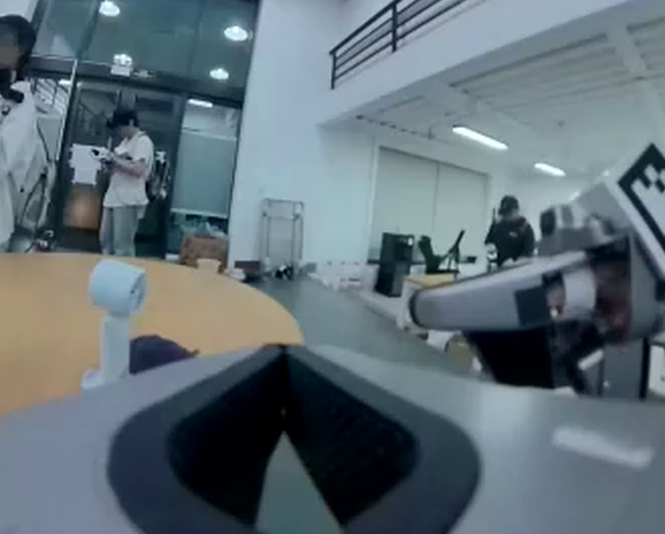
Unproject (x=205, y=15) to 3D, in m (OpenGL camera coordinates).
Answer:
(-1.658, 3.467, -3.022)

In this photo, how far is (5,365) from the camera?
0.270m

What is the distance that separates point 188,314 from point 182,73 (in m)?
4.009

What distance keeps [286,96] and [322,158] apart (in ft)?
3.346

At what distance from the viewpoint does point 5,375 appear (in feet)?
0.837

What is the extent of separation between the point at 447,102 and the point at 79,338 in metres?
3.608

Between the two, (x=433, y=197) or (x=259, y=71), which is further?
(x=433, y=197)

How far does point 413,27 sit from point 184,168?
3184 millimetres

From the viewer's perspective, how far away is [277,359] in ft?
0.337

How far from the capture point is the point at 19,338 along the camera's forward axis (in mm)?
331

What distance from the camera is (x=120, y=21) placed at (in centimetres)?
254.1

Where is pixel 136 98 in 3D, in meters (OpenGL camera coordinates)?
(-2.523, 2.143, -2.994)

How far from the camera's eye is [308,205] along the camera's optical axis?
4.177m

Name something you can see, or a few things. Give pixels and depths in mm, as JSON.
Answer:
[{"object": "fan", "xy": [114, 314], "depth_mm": 294}]

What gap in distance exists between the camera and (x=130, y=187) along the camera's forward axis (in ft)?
6.433

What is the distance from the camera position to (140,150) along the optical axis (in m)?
1.930

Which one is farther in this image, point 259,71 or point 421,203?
point 421,203

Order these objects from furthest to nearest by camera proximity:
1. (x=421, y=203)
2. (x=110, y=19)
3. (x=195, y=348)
(x=421, y=203) > (x=110, y=19) > (x=195, y=348)
